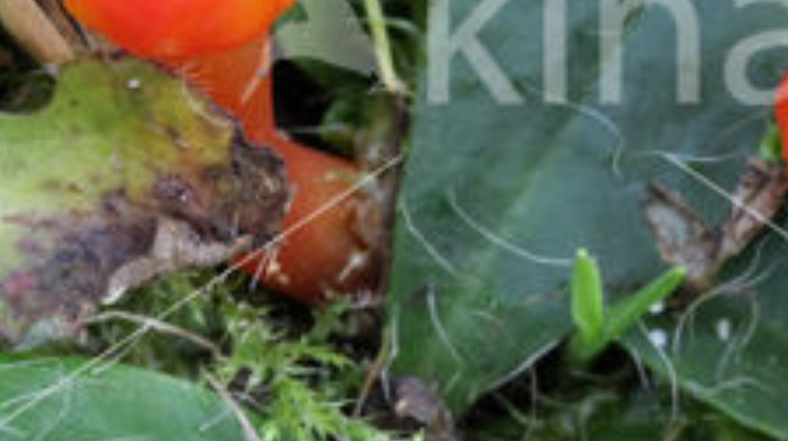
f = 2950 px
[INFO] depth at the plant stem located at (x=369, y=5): 127 millimetres
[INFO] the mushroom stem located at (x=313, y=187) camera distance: 127 millimetres
